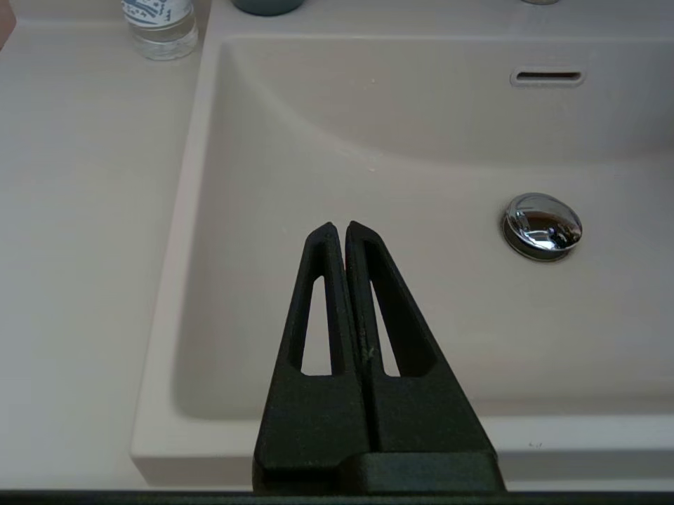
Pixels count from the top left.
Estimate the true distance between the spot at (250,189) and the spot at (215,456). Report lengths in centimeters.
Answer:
~22.6 cm
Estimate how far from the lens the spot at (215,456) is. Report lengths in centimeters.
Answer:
~20.2 cm
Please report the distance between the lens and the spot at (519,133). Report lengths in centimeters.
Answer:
~48.0 cm
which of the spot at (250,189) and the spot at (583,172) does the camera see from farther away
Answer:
The spot at (583,172)
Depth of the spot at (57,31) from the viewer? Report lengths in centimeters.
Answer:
~48.2 cm
